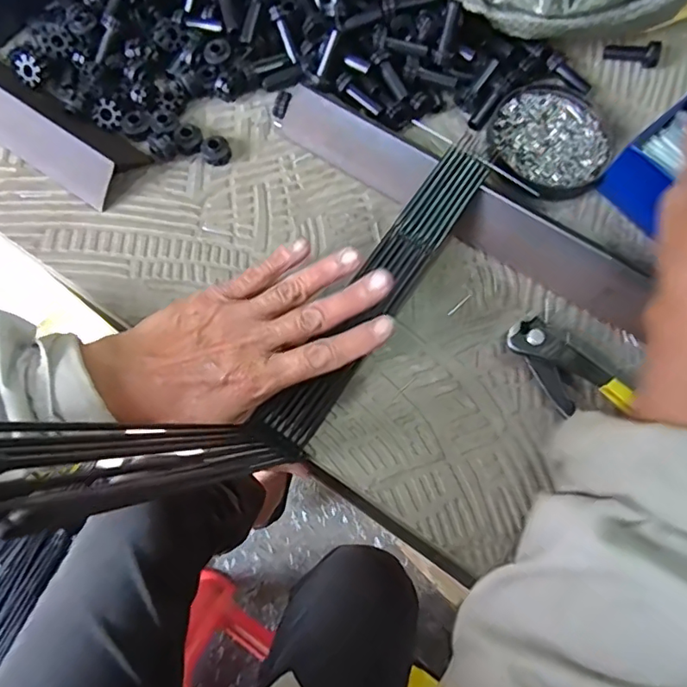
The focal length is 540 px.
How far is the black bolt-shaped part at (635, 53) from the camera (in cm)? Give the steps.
Opposite edges: (602, 57), (661, 52)
Real size ≈ 4.4 cm
Size in pixels = √((661 − 602)² + (57 − 52)²) = 59 px
Distance from the camera = focal length × real size / size in pixels = 540 × 4.4 / 59 = 40.3 cm
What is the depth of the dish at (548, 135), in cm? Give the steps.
Opposite edges: (486, 141), (609, 141)
Real size ≈ 8.6 cm
Size in pixels = 609 − 486 = 123 px
Distance from the camera = focal length × real size / size in pixels = 540 × 8.6 / 123 = 37.8 cm
